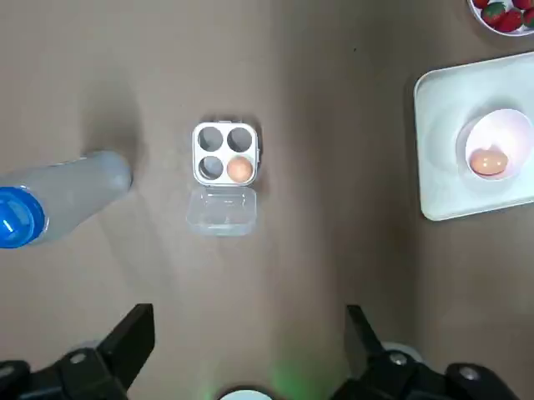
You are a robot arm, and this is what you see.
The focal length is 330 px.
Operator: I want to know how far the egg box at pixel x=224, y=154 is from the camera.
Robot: Relative to the camera, the egg box at pixel x=224, y=154 sits at a depth of 20.8 inches.
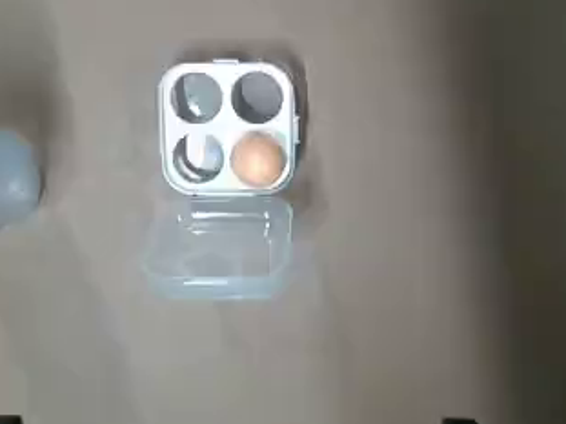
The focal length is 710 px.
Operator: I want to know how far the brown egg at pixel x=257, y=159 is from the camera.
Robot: Relative to the camera, the brown egg at pixel x=257, y=159 sits at a depth of 21.2 inches.
